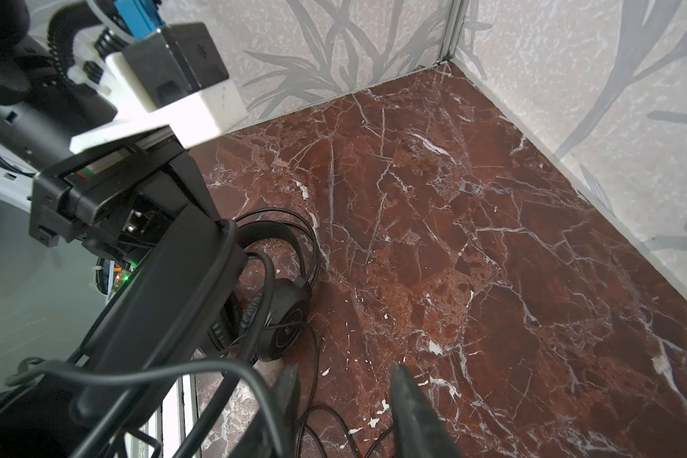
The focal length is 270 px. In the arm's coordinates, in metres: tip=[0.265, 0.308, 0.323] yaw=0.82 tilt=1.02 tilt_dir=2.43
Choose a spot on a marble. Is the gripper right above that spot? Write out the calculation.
Marble: at (483, 282)
Spot straight below the gripper: (355, 392)
Gap right in the image ~ 0.209 m
Gap up in the image ~ 0.139 m
Image right, in the arm's axes = (cos(yaw), sin(yaw)) = (cos(0.82), sin(0.82)) = (0.682, 0.731)
Image up, in the arm's axes = (-sin(yaw), cos(yaw)) = (-0.731, 0.682)
Move = gap right * image right + gap up * image up = 0.209 * (0.682, 0.731) + 0.139 * (-0.731, 0.682) = (0.041, 0.248) m
New position = tip + move = (0.265, 0.308) + (0.041, 0.248) = (0.306, 0.556) m
Distance to move = sqrt(0.041**2 + 0.248**2) = 0.251 m
Lined up (within 0.02 m)? 0.251 >= 0.02, so no
